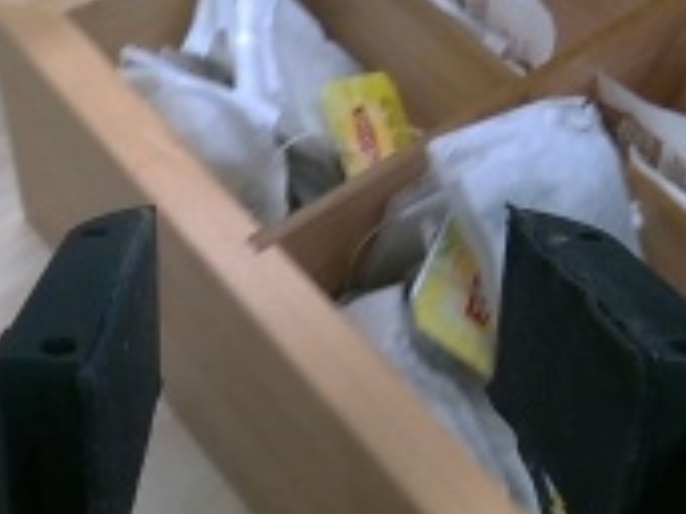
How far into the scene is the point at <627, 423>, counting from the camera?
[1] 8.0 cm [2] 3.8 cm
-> 1
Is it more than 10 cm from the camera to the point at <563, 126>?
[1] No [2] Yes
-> 2
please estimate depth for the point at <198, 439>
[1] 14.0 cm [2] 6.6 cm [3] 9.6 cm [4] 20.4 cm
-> 4
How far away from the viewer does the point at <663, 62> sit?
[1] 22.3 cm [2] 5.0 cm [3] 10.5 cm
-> 1
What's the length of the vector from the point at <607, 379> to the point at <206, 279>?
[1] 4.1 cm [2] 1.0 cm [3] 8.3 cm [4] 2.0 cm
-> 3
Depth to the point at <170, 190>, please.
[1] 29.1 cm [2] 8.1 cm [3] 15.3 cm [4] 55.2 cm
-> 3
